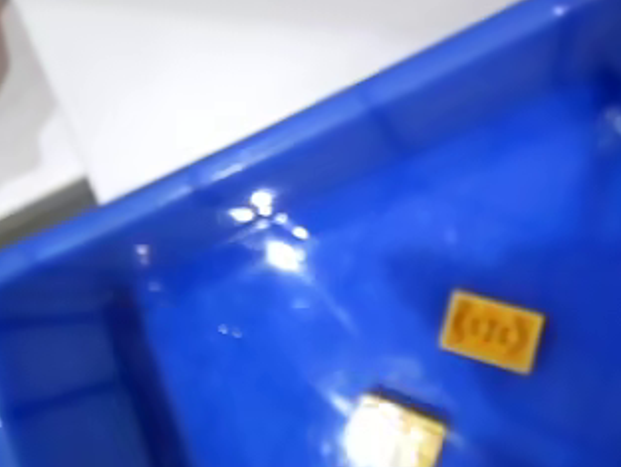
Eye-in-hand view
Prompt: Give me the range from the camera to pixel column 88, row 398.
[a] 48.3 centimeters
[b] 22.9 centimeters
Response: [b]

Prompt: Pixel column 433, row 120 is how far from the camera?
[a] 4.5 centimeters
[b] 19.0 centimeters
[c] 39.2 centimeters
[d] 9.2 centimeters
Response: [b]

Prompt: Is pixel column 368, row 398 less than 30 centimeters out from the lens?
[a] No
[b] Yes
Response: [b]

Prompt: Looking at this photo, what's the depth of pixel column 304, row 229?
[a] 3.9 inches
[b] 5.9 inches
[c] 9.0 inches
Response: [c]

